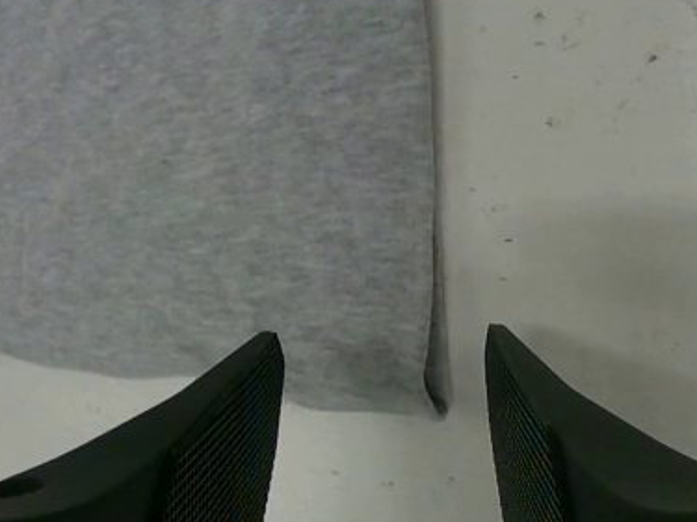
Input: Camera distance of the spot at (426, 270)? Spell it out.
Output: seven inches
Input: If I'm looking through this camera, how far away is the spot at (684, 153)? Spell it out.
Output: six inches
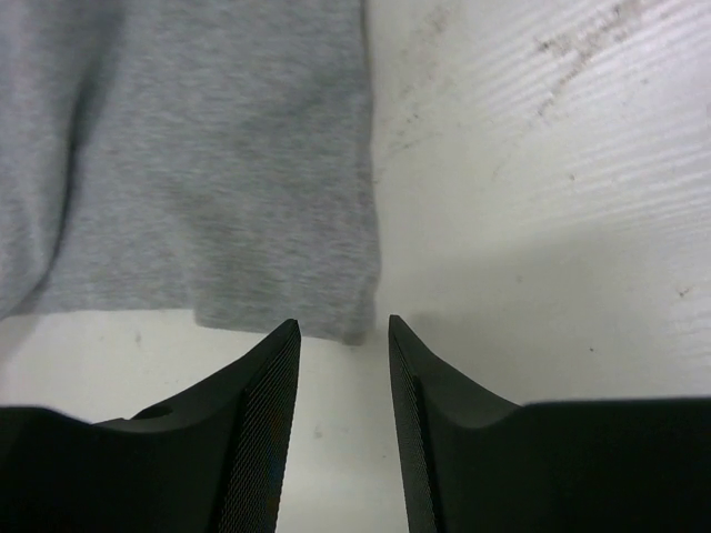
Input: Camera distance of the spot at (110, 262)? Spell it out.
Output: nine inches
Input: If I'm looking through this camera, how far away is the spot at (579, 104)? Spell it out.
Output: five inches
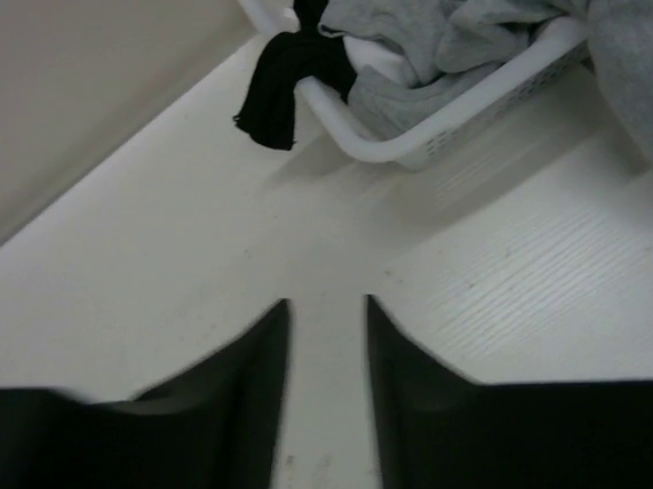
Input: Camera distance of the spot at (379, 482)? Spell it out.
Output: three inches
Input: If I'm looking through this camera, how far away is the spot at (409, 2)? Spell it out.
Output: thirteen inches
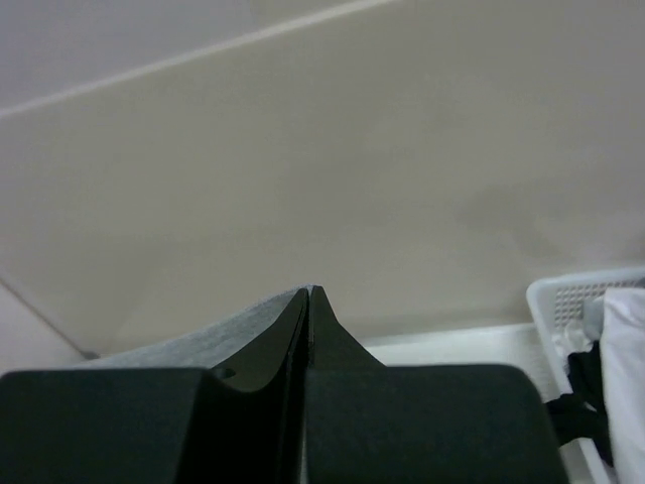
Input: Camera distance of the spot at (151, 33)? Spell it out.
Output: seventeen inches
Input: If I'm looking through this camera, how far away is the spot at (598, 150)? Spell it out.
Output: eighteen inches
